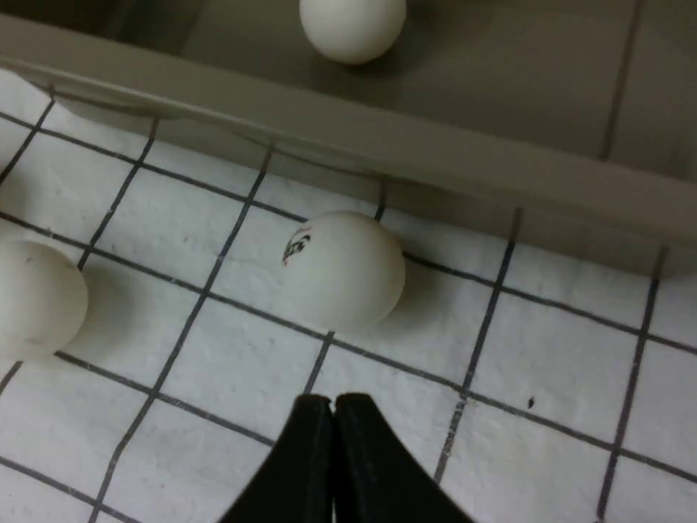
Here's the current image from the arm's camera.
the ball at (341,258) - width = 0.038 meters
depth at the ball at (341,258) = 0.200 meters
